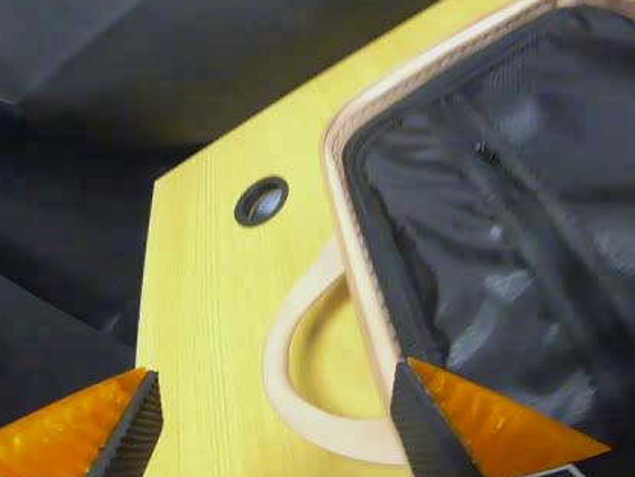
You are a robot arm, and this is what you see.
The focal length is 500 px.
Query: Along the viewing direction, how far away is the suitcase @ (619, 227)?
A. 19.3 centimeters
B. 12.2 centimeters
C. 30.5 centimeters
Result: A. 19.3 centimeters
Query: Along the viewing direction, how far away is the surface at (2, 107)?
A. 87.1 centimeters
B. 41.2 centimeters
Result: B. 41.2 centimeters
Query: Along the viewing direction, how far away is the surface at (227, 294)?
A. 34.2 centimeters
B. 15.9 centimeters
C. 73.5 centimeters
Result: A. 34.2 centimeters
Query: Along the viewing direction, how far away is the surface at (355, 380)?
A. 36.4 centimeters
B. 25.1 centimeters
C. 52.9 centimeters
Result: B. 25.1 centimeters
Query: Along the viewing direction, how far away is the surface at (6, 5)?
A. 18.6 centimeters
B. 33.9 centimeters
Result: B. 33.9 centimeters
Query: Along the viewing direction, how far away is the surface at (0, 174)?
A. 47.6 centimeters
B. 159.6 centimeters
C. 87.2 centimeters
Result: A. 47.6 centimeters
